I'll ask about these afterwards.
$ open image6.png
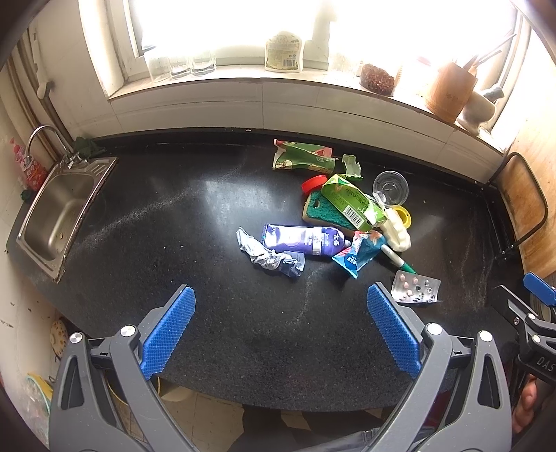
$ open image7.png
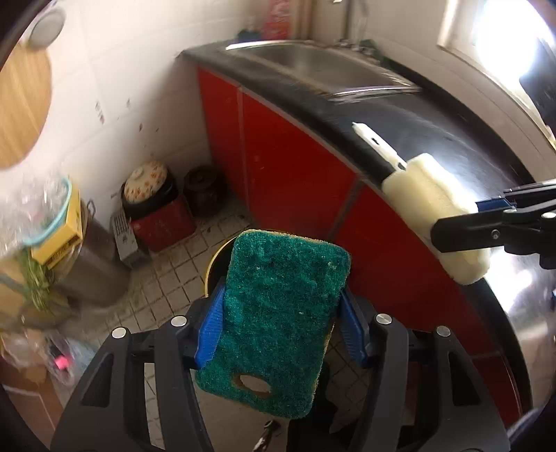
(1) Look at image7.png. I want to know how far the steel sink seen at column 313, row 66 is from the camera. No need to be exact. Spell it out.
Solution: Sixty centimetres.
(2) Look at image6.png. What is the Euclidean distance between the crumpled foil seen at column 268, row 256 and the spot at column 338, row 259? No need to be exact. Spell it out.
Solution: Eleven centimetres.
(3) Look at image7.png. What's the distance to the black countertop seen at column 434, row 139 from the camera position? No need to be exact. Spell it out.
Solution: Twenty-seven centimetres.
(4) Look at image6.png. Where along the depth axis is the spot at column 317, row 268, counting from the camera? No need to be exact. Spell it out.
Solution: Thirty-four centimetres.
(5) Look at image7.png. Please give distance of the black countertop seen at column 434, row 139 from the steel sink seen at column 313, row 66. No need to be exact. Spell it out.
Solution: Fifty-six centimetres.
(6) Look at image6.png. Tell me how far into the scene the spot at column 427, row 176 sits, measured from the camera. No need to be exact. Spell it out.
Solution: Forty-six centimetres.
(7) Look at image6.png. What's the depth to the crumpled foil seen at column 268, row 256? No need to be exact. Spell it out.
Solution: Thirty-three centimetres.
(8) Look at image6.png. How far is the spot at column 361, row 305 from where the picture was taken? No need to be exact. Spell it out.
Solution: Thirty-one centimetres.
